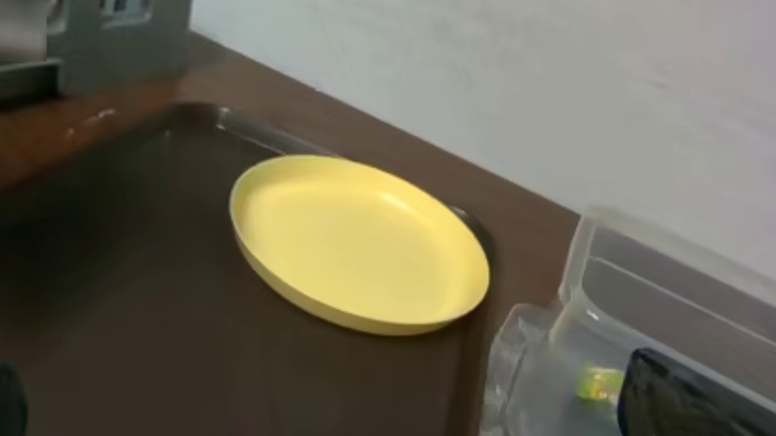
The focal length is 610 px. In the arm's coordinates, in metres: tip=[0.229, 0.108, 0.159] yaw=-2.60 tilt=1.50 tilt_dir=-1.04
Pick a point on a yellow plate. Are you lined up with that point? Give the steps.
Yellow plate: at (359, 241)
Where the gripper would land if it went straight down: below the picture
Gap right in the picture ≈ 0.072 m
Gap up in the picture ≈ 0.295 m
Picture right, in the arm's axes = (cos(yaw), sin(yaw)) = (cos(-2.60), sin(-2.60)) = (-0.857, -0.516)
Picture up, in the arm's axes = (-sin(yaw), cos(yaw)) = (0.516, -0.857)
Move = gap right × picture right + gap up × picture up = 0.072 × (-0.857, -0.516) + 0.295 × (0.516, -0.857) = (0.091, -0.290) m
New position = tip + move = (0.229, 0.108) + (0.091, -0.290) = (0.320, -0.182) m
Distance to move = √(0.091² + (-0.290)²) = 0.304 m
Lined up (within 0.02 m)? 0.304 ≥ 0.02, so no
